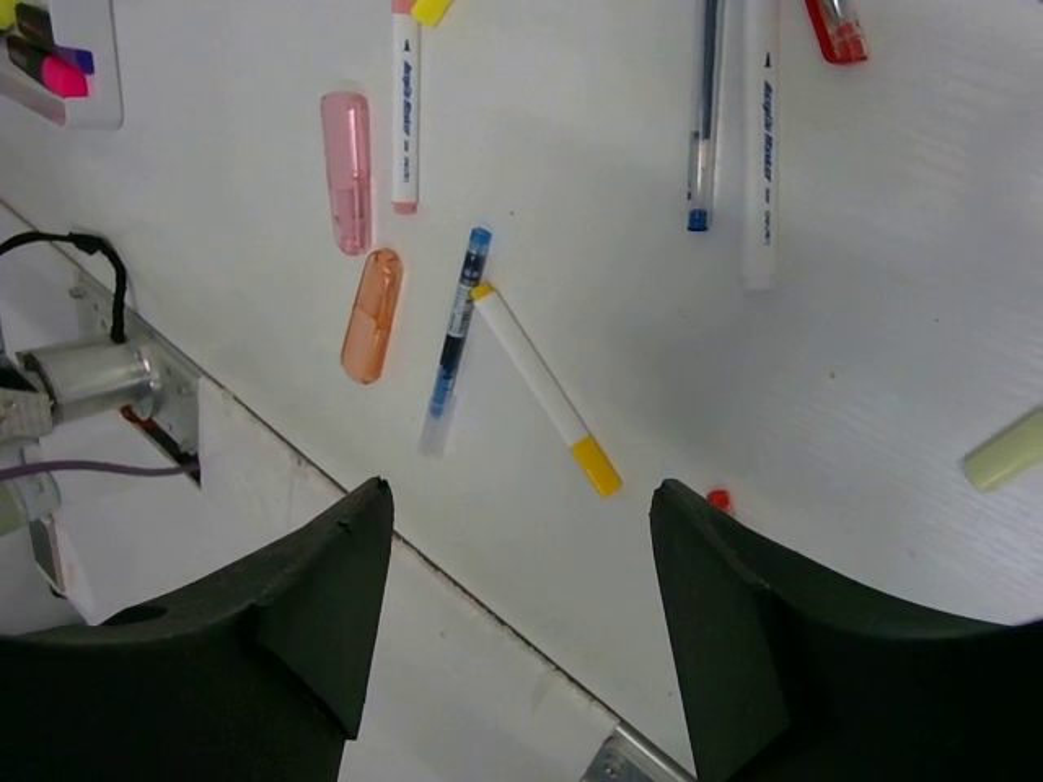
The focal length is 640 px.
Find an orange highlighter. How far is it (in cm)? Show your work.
Pixel: (367, 338)
Edges: (352, 311), (394, 320)
Span in the image = √((394 - 352)² + (320 - 311)²) = 43 px
Physical span ≈ 2.5 cm
Depth = focal length · physical span / span in the image = 640 · 2.5 / 43 = 37.2 cm
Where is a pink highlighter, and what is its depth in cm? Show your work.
Pixel: (346, 109)
Edges: (343, 91), (358, 255)
Span in the image = √((358 - 343)² + (255 - 91)²) = 165 px
Physical span ≈ 8.5 cm
Depth = focal length · physical span / span in the image = 640 · 8.5 / 165 = 33.0 cm
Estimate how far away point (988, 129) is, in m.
0.194
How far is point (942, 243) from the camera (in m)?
0.210
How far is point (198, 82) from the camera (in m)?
0.412
